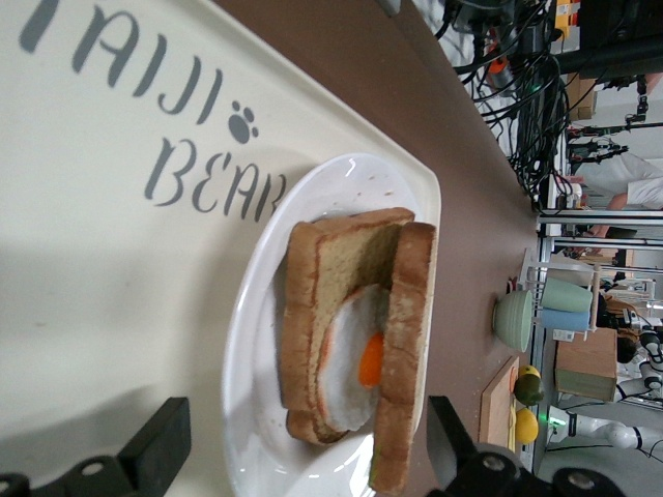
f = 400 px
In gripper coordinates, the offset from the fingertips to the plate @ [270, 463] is 24 mm left, 54 mm down and 43 mm forward.
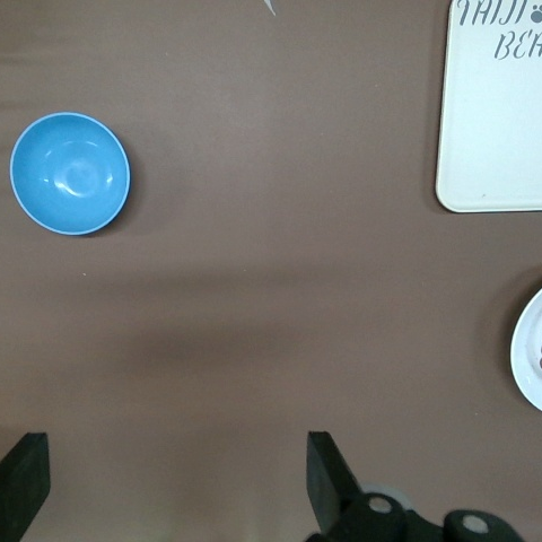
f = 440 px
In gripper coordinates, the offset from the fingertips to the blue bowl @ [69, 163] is 154 mm left, 164 mm up and 369 mm forward.
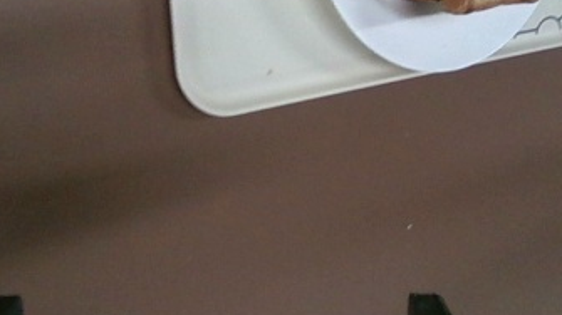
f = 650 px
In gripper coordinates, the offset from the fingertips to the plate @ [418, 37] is 124 mm right, 53 mm up and 306 mm forward.
